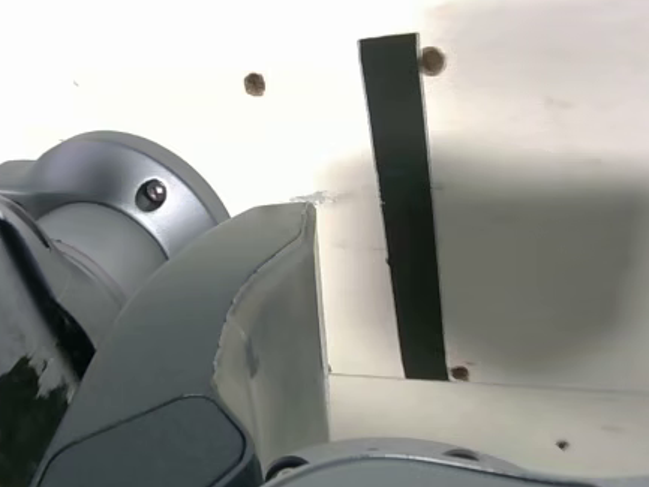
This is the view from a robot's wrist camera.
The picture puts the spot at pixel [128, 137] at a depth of 24 cm.
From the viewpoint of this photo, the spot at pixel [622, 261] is 21 cm away.
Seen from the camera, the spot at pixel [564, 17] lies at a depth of 18 cm.
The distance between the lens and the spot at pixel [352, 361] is 27 cm.
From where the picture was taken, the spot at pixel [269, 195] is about 24 cm away.
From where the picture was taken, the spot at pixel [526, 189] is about 21 cm away.
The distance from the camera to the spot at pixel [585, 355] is 24 cm.
